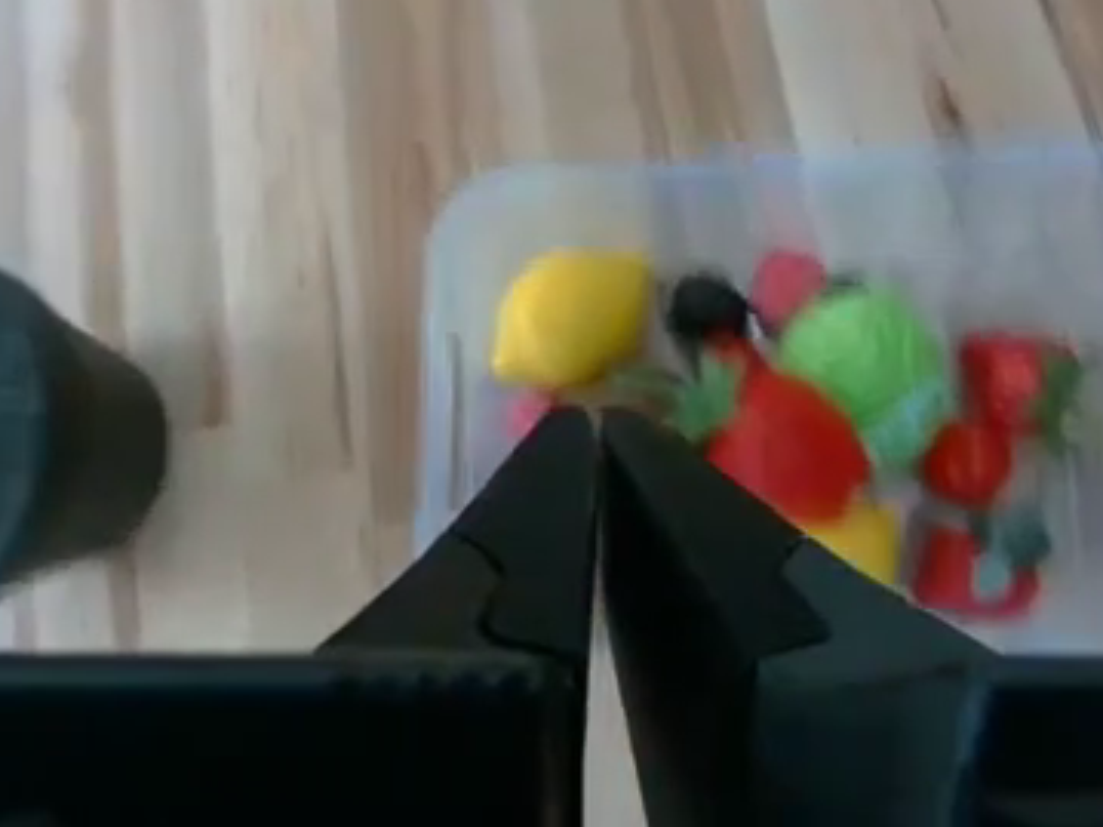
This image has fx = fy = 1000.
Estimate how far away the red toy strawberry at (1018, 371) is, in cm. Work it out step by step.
Real span ~ 2.9 cm
Endpoints: (1004, 428), (1028, 332)
Apparent span = sqrt((1028 - 1004)**2 + (428 - 332)**2) = 99 px
Depth = focal length * real span / apparent span = 1000 * 2.9 / 99 = 29.3 cm
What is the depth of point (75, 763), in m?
0.04
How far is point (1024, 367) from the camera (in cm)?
28.6
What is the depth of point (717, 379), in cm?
29.3
